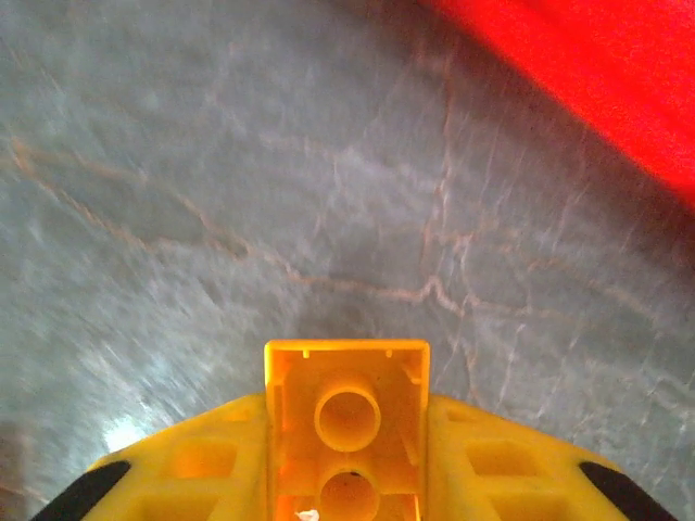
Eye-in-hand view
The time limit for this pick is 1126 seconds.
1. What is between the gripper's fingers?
A yellow-orange toy building block
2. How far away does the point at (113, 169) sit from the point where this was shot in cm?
I'd estimate 12.1cm.
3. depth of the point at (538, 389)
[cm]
It's roughly 12.5cm from the lens.
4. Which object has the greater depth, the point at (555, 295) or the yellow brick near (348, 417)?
The point at (555, 295) is further away.
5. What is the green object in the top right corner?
It's red, not green.
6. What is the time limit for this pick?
The time limit for this pick is 1126 seconds.
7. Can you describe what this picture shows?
A yellow gripper with dark tips holds a yellow-orange toy block, its hollow side showing, over a grey veined stone-like surface with something red in the top right corner.
